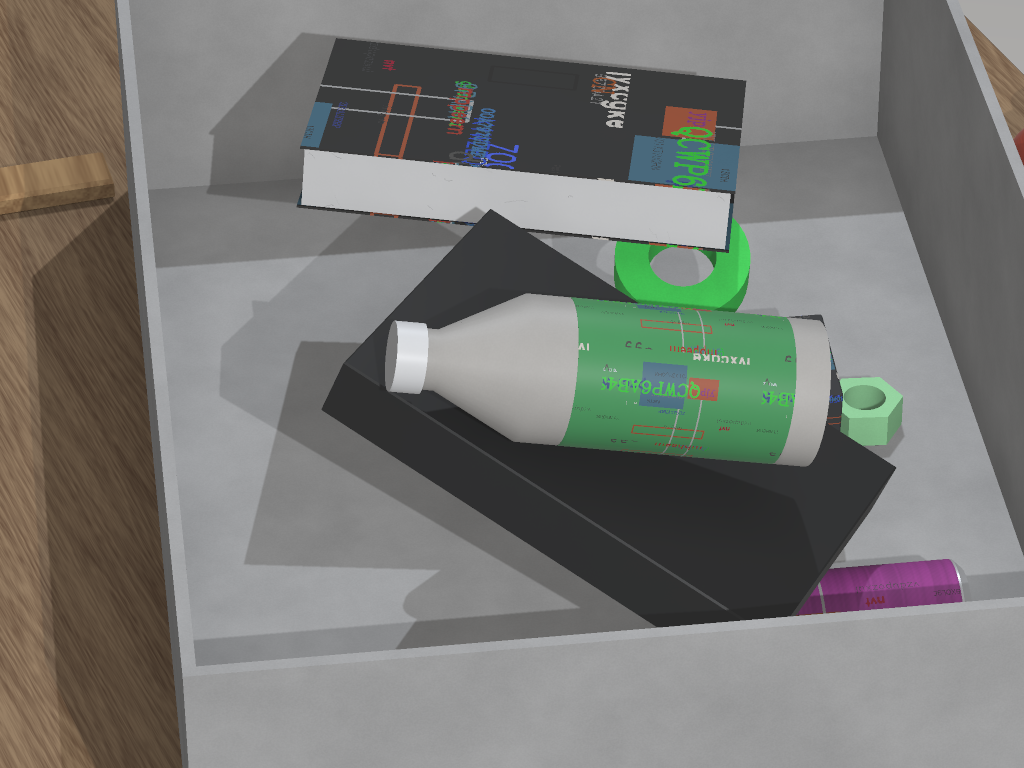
the camera and the nut @ column 870, row 410 less than 4.4 meters apart? Return JSON.
Answer: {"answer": true}
In this picture, how far from the camera is the bottle @ column 628, row 377 in meters? Round it. Return JSON.
Answer: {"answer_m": 1.8}
What's the distance between the nut @ column 870, row 410 and the book @ column 525, row 144 in meters? Round it. Return JSON.
Answer: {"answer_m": 0.2}
Is the book @ column 525, row 144 nearer than 3 meters to the camera or not? Return JSON.
Answer: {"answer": true}
Distance of pixel column 200, row 601 from camera < 1 meter? Return JSON.
Answer: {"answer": false}
What distance is pixel column 509, row 171 from the camera at in meters? Round it. Return JSON.
Answer: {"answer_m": 2.0}
